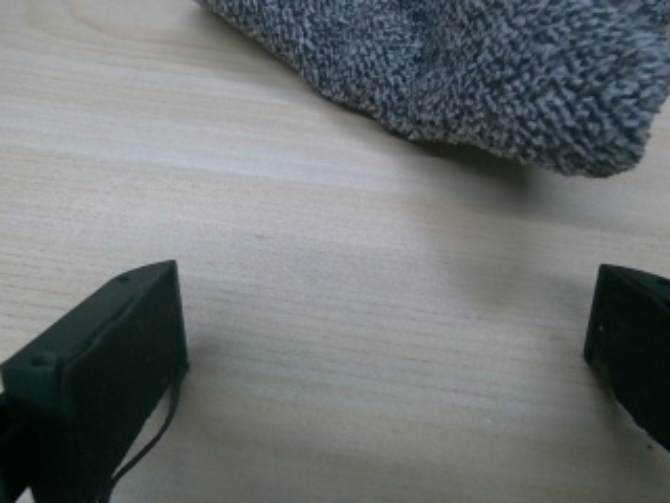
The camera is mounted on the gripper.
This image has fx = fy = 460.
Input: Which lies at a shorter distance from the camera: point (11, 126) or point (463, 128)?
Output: point (463, 128)
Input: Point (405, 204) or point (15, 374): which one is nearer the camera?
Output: point (15, 374)
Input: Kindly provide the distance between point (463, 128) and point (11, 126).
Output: 12.8 cm
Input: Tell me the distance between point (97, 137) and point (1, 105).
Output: 3.5 cm
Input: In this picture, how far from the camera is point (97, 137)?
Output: 13.2 cm
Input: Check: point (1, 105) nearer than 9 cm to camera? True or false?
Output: false
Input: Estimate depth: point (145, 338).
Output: 6.6 cm
